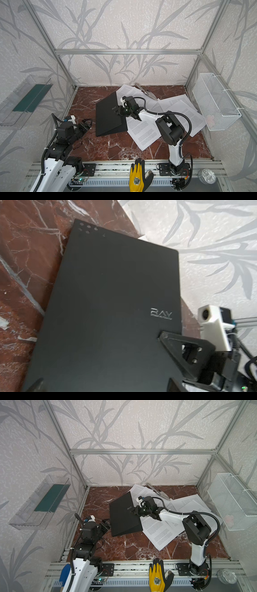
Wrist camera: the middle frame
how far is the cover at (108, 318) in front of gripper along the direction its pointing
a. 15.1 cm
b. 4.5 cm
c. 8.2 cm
a
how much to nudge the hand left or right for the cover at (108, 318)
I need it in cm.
0.7 cm right
